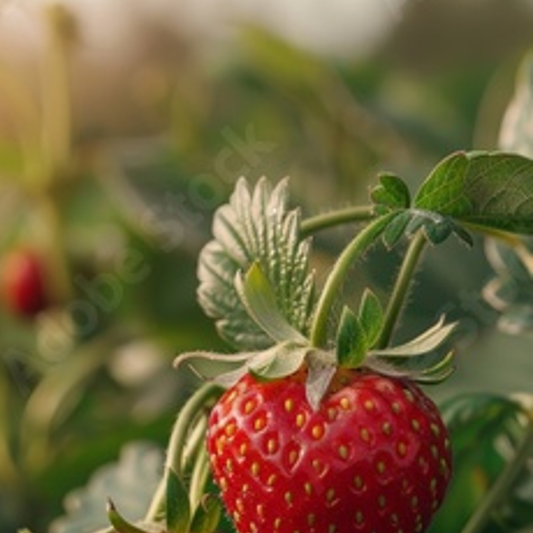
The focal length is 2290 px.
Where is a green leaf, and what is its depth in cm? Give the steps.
Position in the image: (265, 249)
Endpoints: (251, 351), (263, 179)
Apparent size = √((263 - 251)² + (351 - 179)²) = 172 px
True size ≈ 2.5 cm
Depth = focal length × true size / apparent size = 2290 × 2.5 / 172 = 33.3 cm
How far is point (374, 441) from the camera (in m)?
0.32
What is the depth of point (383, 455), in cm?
31.5
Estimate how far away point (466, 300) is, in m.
0.49
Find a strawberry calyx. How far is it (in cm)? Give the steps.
Position in the image: (318, 358)
Endpoints: (179, 355), (450, 351)
Apparent size = √((450 - 179)² + (355 - 351)²) = 271 px
True size ≈ 3.8 cm
Depth = focal length × true size / apparent size = 2290 × 3.8 / 271 = 32.1 cm
